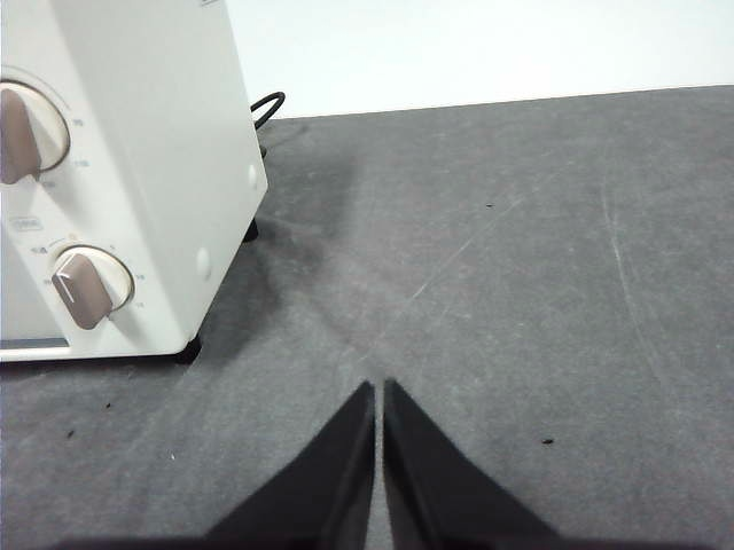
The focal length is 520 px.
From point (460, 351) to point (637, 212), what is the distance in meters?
0.213

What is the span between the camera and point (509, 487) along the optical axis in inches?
8.86

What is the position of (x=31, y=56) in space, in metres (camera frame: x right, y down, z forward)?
(-0.128, -0.081, 0.192)

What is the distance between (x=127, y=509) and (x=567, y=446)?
0.201 meters

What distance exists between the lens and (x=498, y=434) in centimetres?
24.8

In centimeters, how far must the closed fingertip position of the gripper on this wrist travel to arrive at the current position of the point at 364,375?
16.8

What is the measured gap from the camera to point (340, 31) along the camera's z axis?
0.626 metres

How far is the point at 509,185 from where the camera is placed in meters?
0.471

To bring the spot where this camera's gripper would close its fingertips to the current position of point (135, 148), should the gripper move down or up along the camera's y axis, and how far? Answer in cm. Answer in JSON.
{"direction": "up", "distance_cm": 8.6}

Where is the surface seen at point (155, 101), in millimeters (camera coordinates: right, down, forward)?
(-106, -83, 251)

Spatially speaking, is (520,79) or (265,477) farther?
(520,79)

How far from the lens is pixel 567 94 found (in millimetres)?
656

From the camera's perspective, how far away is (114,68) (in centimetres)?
21.8

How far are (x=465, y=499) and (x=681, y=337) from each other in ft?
0.886

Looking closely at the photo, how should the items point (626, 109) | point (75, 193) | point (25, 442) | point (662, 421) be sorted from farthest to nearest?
1. point (626, 109)
2. point (25, 442)
3. point (662, 421)
4. point (75, 193)

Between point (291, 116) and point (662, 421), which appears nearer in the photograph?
point (662, 421)

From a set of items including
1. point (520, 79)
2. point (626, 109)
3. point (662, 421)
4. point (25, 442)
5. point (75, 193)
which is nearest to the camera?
point (75, 193)

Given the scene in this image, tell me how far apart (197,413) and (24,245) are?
0.381ft

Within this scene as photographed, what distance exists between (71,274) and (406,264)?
216mm

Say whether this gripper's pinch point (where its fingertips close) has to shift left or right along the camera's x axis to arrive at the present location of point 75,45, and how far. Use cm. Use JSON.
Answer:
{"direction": "left", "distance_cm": 11.4}

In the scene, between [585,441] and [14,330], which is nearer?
[585,441]

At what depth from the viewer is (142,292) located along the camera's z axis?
254mm

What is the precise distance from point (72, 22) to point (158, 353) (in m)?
0.161

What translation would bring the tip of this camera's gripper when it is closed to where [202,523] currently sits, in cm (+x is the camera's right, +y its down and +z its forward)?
(-7.6, 7.8, 10.1)

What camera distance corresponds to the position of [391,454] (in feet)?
0.332

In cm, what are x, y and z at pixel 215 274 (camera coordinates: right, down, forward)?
(-9.8, 0.1, 31.4)

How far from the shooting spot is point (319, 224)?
17.41 inches
